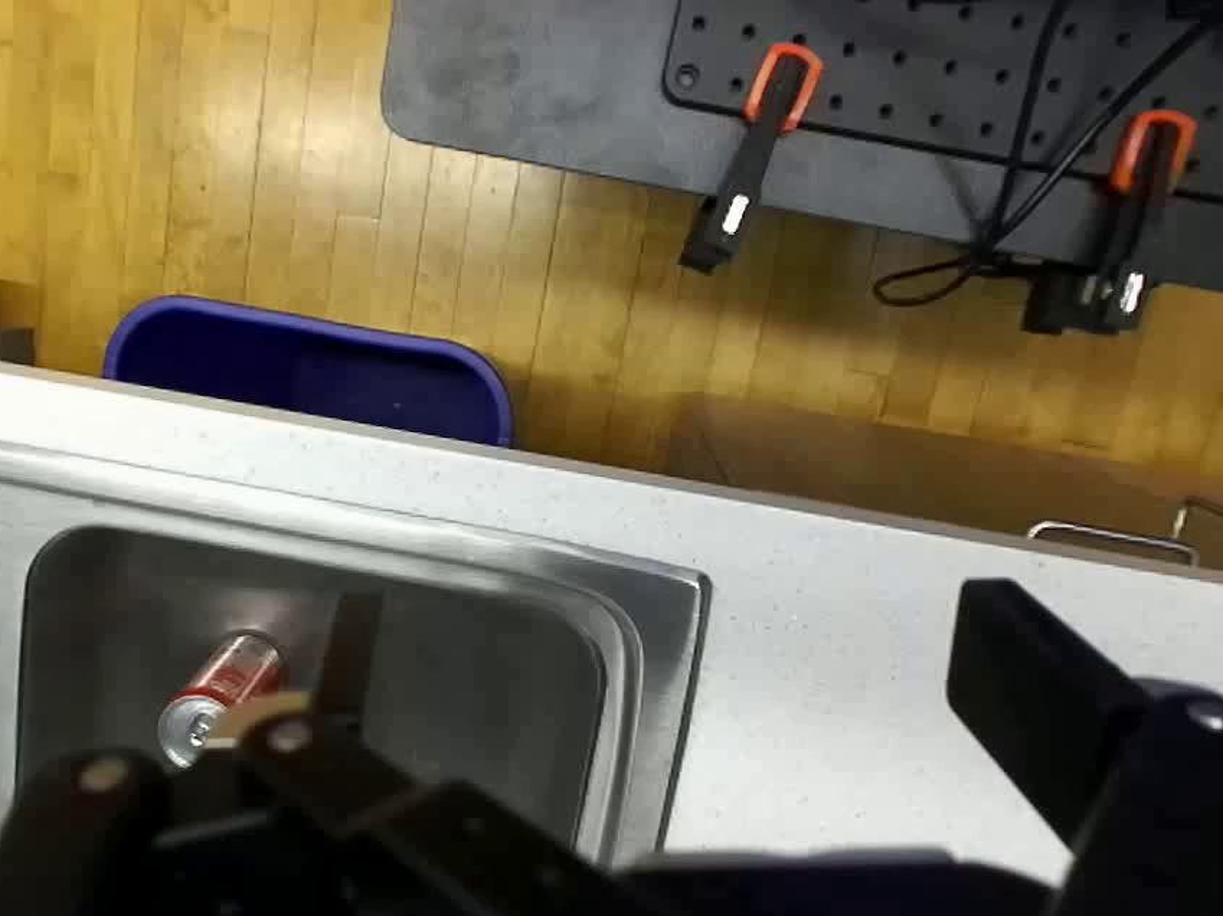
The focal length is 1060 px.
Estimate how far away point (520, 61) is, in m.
0.593
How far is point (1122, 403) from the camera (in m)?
1.390
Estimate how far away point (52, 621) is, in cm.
70.2
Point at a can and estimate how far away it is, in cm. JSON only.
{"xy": [241, 674], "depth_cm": 75.1}
